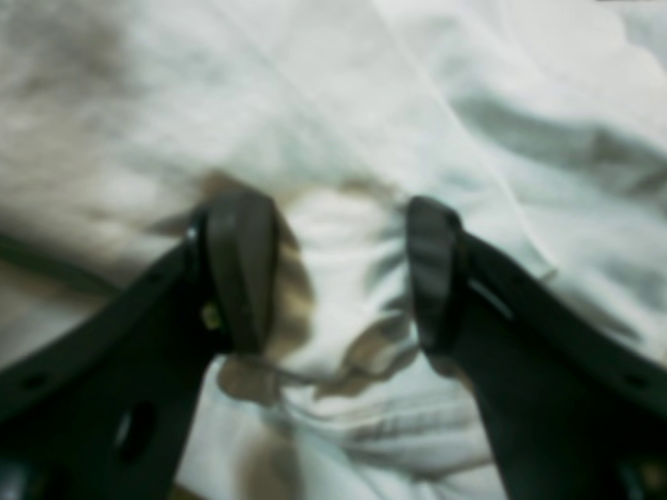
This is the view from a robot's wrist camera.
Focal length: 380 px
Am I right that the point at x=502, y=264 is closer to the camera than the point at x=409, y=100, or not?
yes
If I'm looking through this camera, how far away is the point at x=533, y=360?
around 6.5cm
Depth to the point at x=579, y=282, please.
around 10.3cm
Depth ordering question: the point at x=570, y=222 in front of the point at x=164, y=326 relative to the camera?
no
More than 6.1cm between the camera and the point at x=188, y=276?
yes
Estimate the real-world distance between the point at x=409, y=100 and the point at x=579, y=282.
around 6.8cm
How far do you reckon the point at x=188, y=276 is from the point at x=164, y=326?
around 1.4cm
